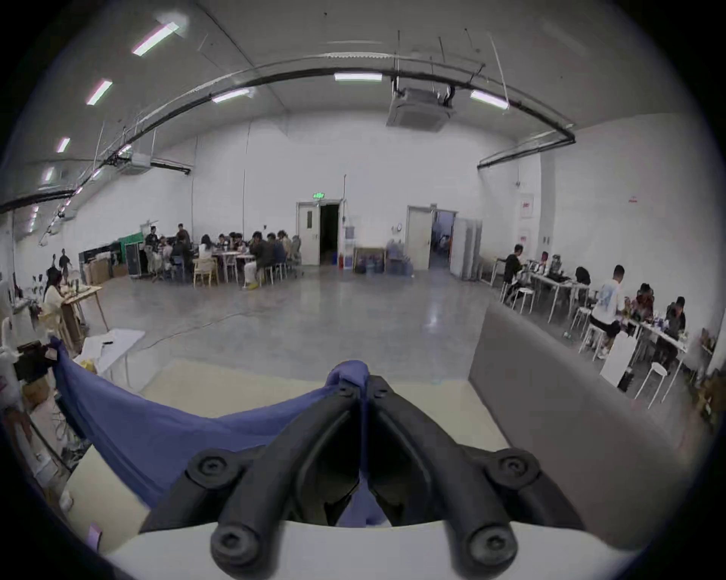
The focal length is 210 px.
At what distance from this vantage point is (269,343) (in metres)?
2.437

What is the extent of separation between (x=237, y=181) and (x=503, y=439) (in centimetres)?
850.1

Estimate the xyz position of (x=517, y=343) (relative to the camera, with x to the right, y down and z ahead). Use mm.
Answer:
(663, 228, 755)

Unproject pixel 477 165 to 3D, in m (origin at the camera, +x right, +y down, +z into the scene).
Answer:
(4.019, -4.389, 6.075)

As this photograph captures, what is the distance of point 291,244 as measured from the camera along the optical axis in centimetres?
526.7

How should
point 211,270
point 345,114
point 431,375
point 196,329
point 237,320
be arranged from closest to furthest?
1. point 431,375
2. point 196,329
3. point 237,320
4. point 211,270
5. point 345,114

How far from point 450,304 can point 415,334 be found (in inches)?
67.58

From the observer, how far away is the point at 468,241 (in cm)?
585.1

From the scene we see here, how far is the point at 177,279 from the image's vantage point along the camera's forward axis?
15.554 feet

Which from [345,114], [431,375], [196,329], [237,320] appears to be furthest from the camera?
[345,114]

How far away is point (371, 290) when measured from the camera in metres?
4.809

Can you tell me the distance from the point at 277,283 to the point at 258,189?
3731 millimetres

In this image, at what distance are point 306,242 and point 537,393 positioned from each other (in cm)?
702.1

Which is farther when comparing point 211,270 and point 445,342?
point 211,270

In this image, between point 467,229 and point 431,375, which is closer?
point 431,375

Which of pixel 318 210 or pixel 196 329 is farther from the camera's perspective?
pixel 318 210

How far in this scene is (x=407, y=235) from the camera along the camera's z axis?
6827 mm

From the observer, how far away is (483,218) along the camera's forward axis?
6642 millimetres

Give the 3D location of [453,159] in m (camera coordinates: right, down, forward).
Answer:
(3.100, -4.449, 6.044)

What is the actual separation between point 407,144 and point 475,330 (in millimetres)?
6113

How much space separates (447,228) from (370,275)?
3821mm

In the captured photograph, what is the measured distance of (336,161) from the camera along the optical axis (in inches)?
237.77

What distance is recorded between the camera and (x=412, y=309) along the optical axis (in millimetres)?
3880
